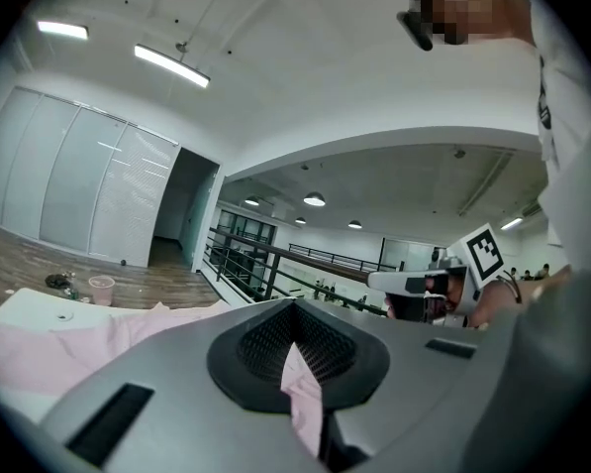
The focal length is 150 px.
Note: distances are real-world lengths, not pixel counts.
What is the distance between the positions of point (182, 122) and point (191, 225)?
2.320m

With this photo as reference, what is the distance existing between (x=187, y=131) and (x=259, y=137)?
149.7 centimetres

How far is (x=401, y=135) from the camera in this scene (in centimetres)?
93.4

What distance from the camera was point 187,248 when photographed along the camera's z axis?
3088 millimetres

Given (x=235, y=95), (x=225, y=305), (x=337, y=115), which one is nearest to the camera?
(x=225, y=305)

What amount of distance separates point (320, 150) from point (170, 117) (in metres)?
2.943

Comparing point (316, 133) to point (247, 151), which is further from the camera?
point (247, 151)

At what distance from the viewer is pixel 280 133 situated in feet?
6.383

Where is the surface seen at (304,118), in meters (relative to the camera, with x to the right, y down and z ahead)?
(0.131, -1.594, 1.663)

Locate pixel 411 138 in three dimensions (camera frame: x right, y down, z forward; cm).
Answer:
(98.8, -81.2, 91.6)

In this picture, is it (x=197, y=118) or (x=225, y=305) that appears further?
(x=197, y=118)

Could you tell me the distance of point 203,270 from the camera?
9.243ft

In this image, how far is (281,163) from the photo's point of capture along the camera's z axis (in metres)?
1.955

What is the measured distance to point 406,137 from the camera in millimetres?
930

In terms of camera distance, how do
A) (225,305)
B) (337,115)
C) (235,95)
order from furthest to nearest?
(235,95) → (337,115) → (225,305)

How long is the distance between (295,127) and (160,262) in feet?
12.067

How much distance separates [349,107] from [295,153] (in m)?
0.821

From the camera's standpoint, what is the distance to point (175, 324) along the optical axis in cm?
33.2

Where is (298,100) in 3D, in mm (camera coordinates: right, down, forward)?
(63, -2157, 1829)

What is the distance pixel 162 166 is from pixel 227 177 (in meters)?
1.329

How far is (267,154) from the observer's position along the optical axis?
2033 mm

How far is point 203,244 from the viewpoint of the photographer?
2796 mm
